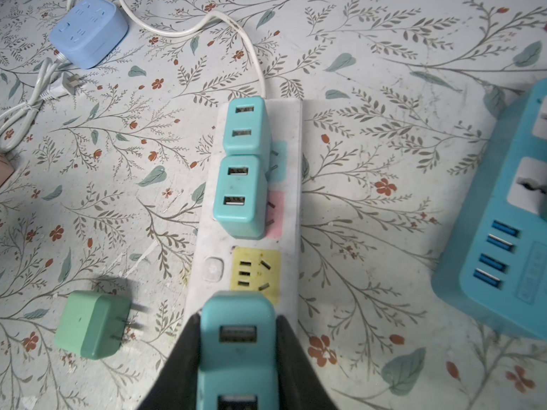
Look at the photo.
1. Someone behind the camera has a finger on the white power strip at (290, 206). Should I tell them to slide it right or left to reach the blue strip at (514, 243)?
A. left
B. right
B
2. If the green plug at (92, 325) tows the blue strip at (514, 243) behind it, which way is the pair heading in the image, right or left?
A. right
B. left
B
3. An arrow drawn on the photo from the teal two-port plug at (238, 338) to the green plug at (92, 325) points which way horizontally, right or left?
A. left
B. right
A
4. Plotting raw top-origin pixel (x, y) centers on a standard y-up chart, which point sits nearer the chart's top, the green plug at (92, 325) or the blue strip at (514, 243)?
A. the blue strip
B. the green plug
B
